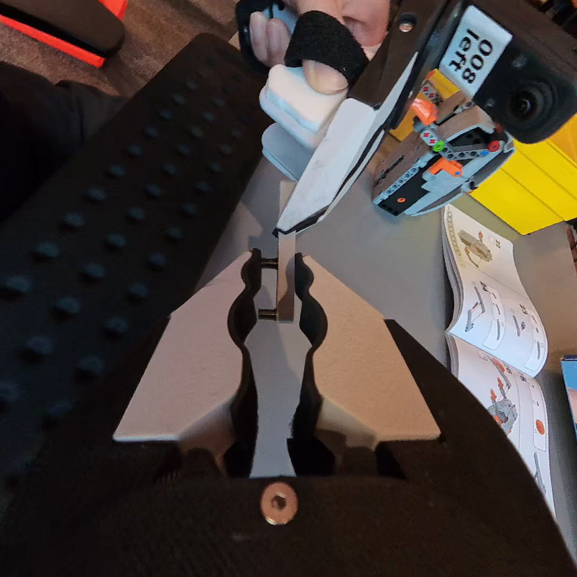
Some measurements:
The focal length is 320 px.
Q: How far does the camera sit from the grey table at x=376, y=264? In inches, please.
A: 11.7
Q: Range to the black studded panel at x=91, y=252? In inches, please.
A: 6.6
Q: Checking: how far is the black studded panel at x=91, y=252 from the grey-and-orange brick model at x=438, y=158? In inches, please.
A: 10.7
Q: How far does the camera sit from the spot at x=422, y=152? In inches, please.
A: 10.7
Q: Can you tell me which is farther away, the beam at x=286, y=273 or the spot at x=467, y=189?
A: spot at x=467, y=189
Q: Is the grey-and-orange brick model at x=438, y=158 nearer than 21 inches to the camera or not? Return a boolean.
A: true
Q: Tell me the distance between the spot at x=54, y=20 and the grey table at x=376, y=264. In inches, please.
A: 17.2
Q: Next, the distance between the beam at x=286, y=273 and the open booklet at x=495, y=334. In inches, please.
A: 10.5
